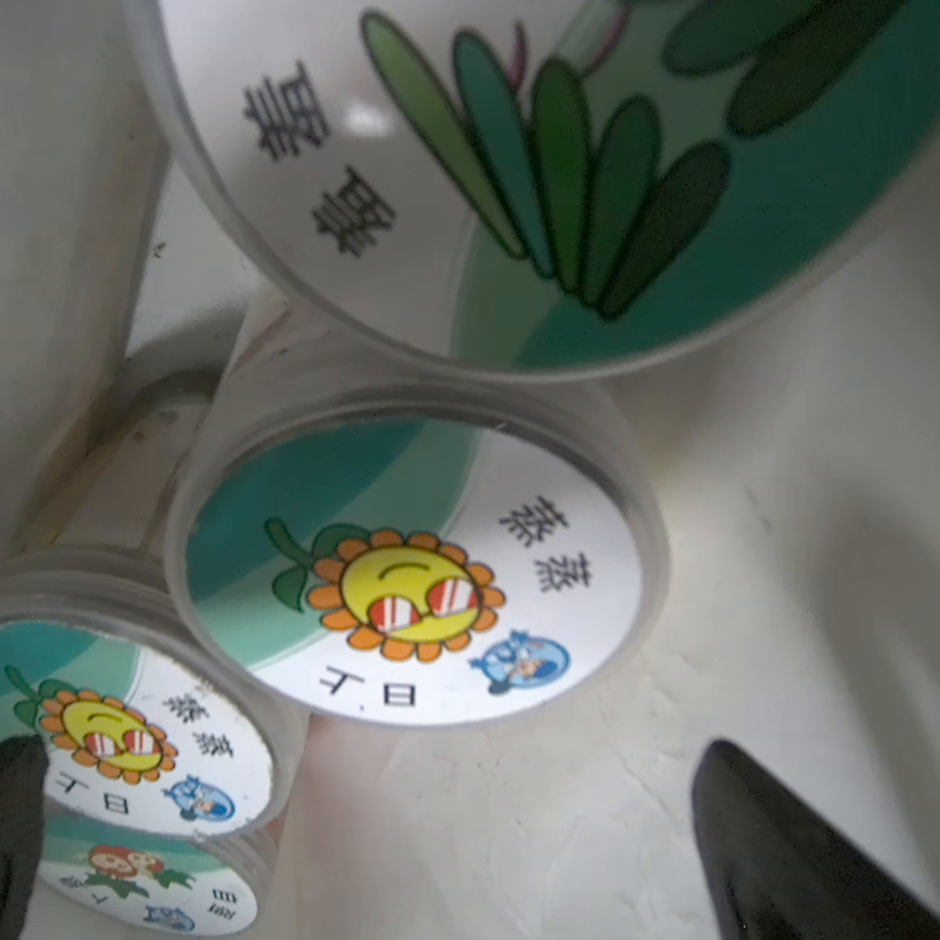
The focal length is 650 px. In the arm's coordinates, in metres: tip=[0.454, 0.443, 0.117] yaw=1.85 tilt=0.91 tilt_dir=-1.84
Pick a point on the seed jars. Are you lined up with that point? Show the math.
Seed jars: at (413, 569)
Going straight down, the gripper lands at: (522, 700)
Gap right in the picture ≈ -0.004 m
Gap up in the picture ≈ 0.026 m
Picture right, in the arm's axes = (cos(yaw), sin(yaw)) = (cos(1.85), sin(1.85)) = (-0.276, 0.961)
Picture up, in the arm's axes = (-sin(yaw), cos(yaw)) = (-0.961, -0.276)
Move = gap right × picture right + gap up × picture up = -0.004 × (-0.276, 0.961) + 0.026 × (-0.961, -0.276) = (-0.024, -0.011) m
New position = tip + move = (0.454, 0.443) + (-0.024, -0.011) = (0.430, 0.432) m
Length of the move = √((-0.024)² + (-0.011)²) = 0.026 m
Lined up (within 0.02 m)? 0.026 ≥ 0.02, so no
